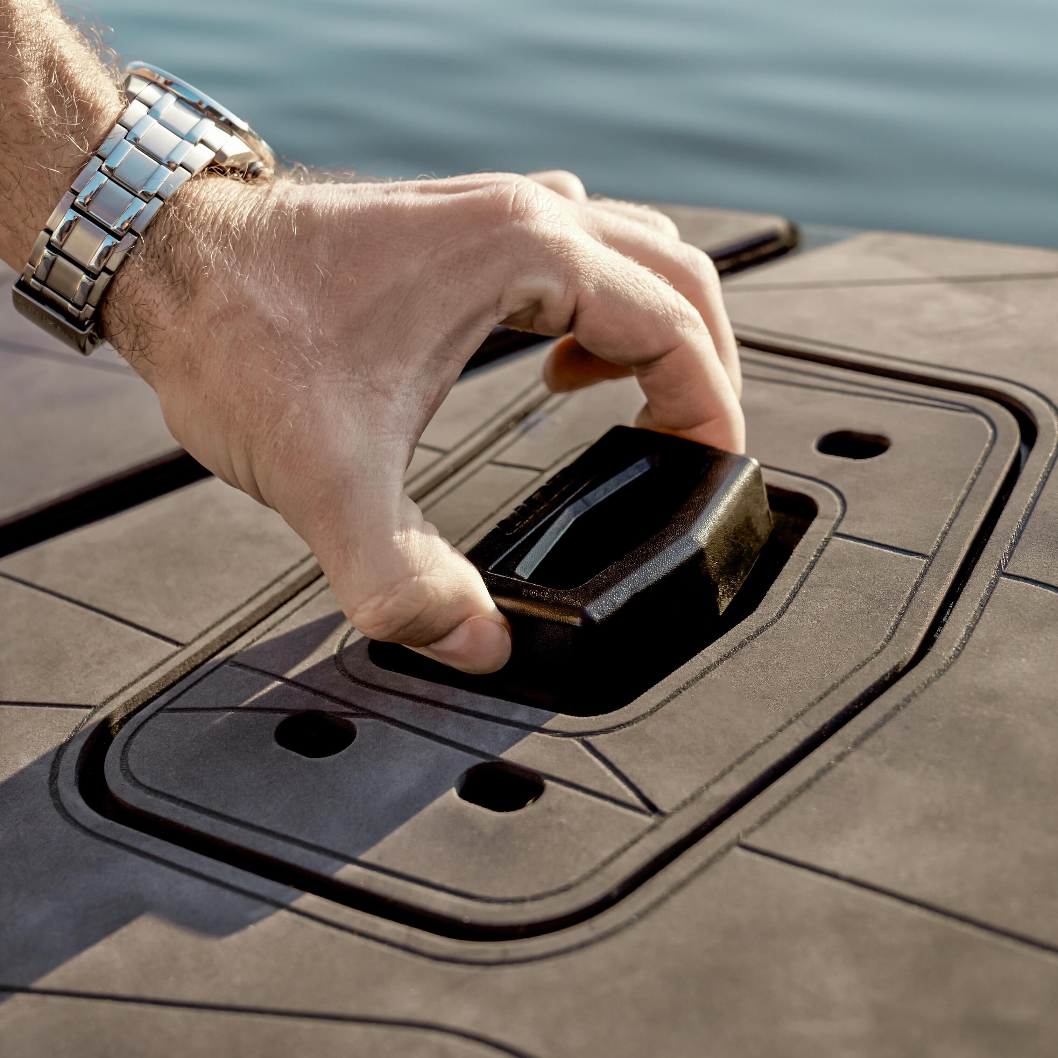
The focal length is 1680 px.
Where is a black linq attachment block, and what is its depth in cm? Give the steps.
Location: (615, 569)
Edges: (469, 687), (754, 461)
Span in pixels = sqrt((754 - 469)**2 + (687 - 461)**2) = 364 px
Physical span ~ 8.0 cm
Distance from the camera = focal length * physical span / span in pixels = 1680 * 8.0 / 364 = 36.9 cm
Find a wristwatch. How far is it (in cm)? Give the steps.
Location: (128, 196)
Edges: (31, 318), (209, 96)
Span in pixels = sqrt((209 - 31)**2 + (318 - 96)**2) = 285 px
Physical span ~ 6.5 cm
Distance from the camera = focal length * physical span / span in pixels = 1680 * 6.5 / 285 = 38.3 cm
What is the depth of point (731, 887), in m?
0.31
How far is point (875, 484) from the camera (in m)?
0.40
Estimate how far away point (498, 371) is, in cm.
49.3
